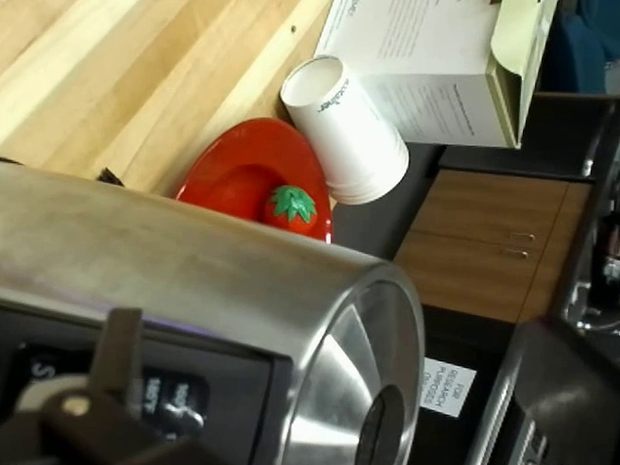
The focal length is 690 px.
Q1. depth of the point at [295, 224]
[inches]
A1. Somewhere near 22.1 inches.

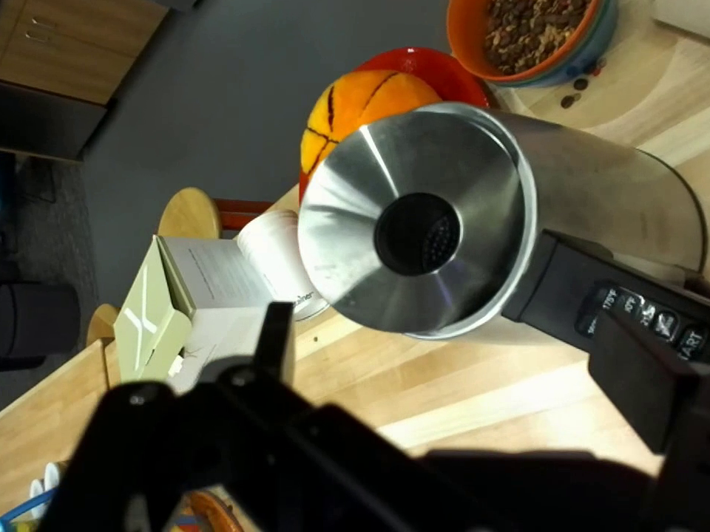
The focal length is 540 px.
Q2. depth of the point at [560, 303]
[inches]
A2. Somewhere near 8.9 inches.

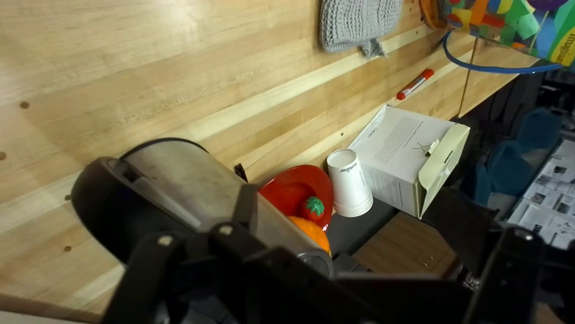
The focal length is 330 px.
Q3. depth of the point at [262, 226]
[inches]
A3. Somewhere near 10.2 inches.

